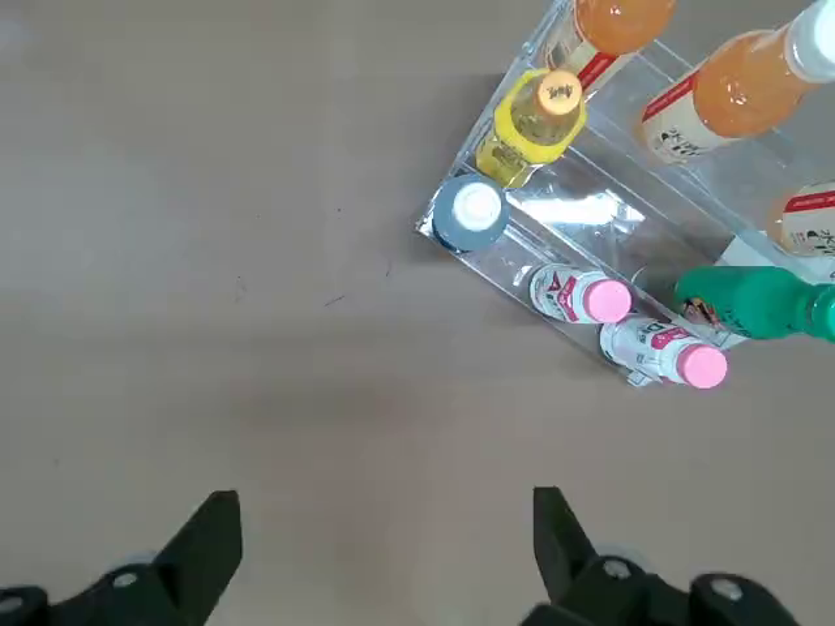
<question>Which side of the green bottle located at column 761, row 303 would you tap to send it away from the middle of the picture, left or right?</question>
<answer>left</answer>
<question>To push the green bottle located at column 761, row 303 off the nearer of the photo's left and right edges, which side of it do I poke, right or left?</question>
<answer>left</answer>
